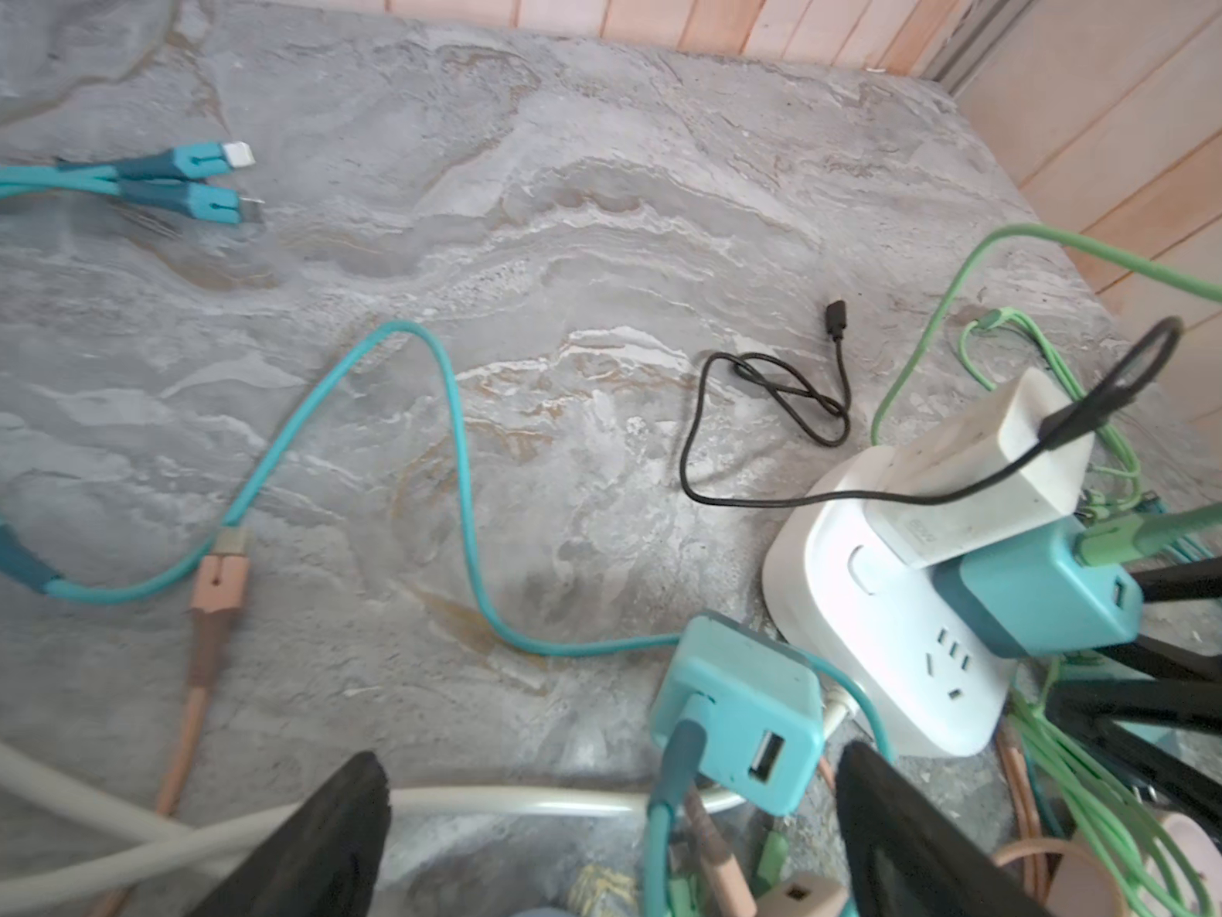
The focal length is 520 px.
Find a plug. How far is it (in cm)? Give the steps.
Location: (736, 671)
Edges: (712, 779), (777, 642)
Span in pixels = √((777 − 712)² + (779 − 642)²) = 152 px
Actual span ≈ 3.9 cm
Distance = focal length × actual span / span in pixels = 520 × 3.9 / 152 = 13.3 cm
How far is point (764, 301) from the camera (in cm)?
28.5
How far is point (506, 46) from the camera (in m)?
0.29
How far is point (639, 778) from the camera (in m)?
0.17
